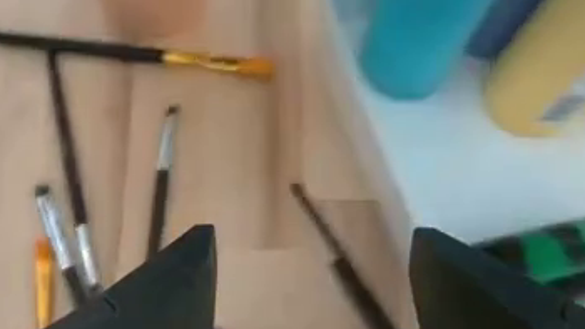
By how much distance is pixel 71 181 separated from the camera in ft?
0.895

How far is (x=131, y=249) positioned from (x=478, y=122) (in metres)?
0.194

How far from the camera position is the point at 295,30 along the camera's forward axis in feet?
1.026

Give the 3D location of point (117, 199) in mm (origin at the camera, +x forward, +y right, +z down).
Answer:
(274, -90, 18)

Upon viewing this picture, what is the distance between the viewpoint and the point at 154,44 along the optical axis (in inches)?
12.05

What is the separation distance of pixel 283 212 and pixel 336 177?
34mm

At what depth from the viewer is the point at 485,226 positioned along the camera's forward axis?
275 millimetres

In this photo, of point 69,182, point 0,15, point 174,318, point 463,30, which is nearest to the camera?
point 174,318

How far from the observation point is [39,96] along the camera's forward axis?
0.293m

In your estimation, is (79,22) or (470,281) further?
(79,22)

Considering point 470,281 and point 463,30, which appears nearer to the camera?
point 470,281

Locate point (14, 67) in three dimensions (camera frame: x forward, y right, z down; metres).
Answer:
(0.297, -0.155, -0.054)

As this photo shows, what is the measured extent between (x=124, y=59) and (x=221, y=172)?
85mm

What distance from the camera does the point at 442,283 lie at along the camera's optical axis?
90 millimetres

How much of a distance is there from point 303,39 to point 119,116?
0.111 m

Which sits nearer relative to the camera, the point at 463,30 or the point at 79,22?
the point at 463,30

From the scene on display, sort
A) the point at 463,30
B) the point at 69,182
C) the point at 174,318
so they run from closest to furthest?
1. the point at 174,318
2. the point at 463,30
3. the point at 69,182

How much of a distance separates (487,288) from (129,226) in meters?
0.222

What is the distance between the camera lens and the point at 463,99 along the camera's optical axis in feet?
0.983

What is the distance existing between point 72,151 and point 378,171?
0.157 metres

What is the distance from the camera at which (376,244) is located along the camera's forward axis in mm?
272

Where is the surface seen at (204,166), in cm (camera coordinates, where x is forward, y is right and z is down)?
(28.3, -4.6, 0.1)

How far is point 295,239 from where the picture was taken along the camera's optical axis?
0.272 meters
